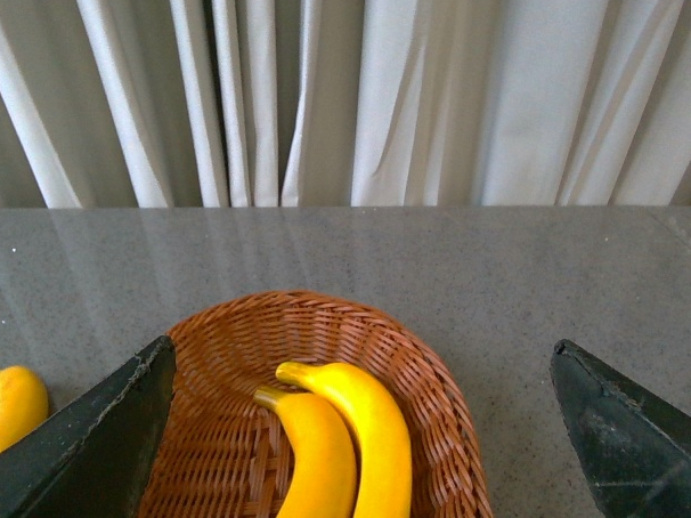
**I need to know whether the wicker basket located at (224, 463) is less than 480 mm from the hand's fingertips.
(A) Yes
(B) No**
A

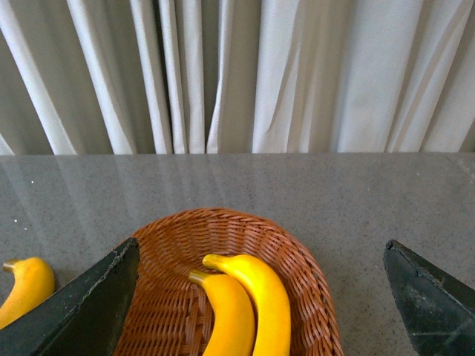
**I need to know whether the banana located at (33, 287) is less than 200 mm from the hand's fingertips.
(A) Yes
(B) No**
B

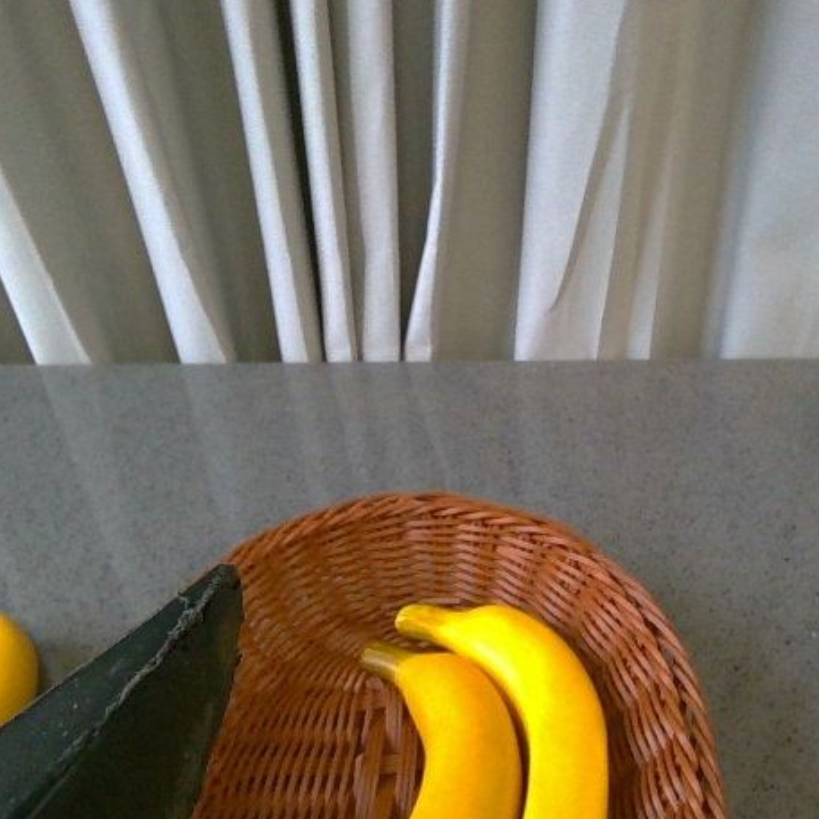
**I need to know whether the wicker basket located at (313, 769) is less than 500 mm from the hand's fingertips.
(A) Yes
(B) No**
A

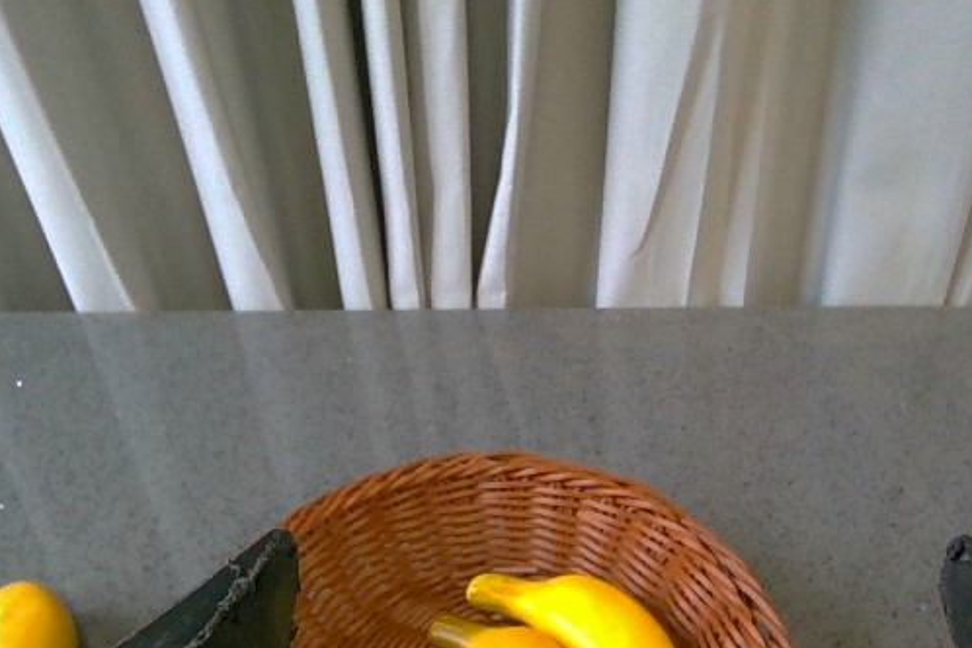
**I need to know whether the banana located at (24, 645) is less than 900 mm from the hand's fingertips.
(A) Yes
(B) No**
A

